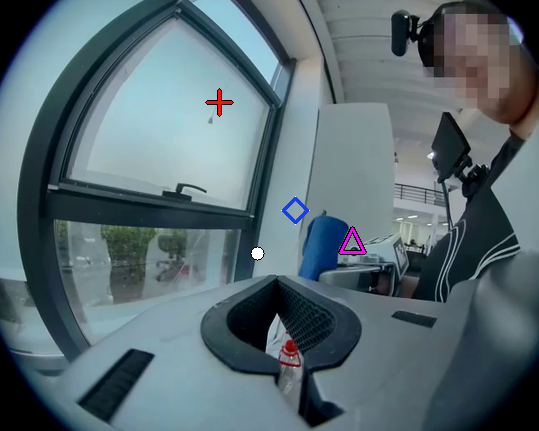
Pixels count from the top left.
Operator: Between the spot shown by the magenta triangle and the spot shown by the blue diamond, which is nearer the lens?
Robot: spot shown by the magenta triangle
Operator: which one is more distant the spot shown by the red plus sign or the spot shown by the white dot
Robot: spot shown by the white dot
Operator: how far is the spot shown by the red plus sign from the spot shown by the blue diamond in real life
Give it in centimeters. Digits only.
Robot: 68.3
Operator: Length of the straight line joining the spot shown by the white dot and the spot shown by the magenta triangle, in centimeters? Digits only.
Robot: 55.5
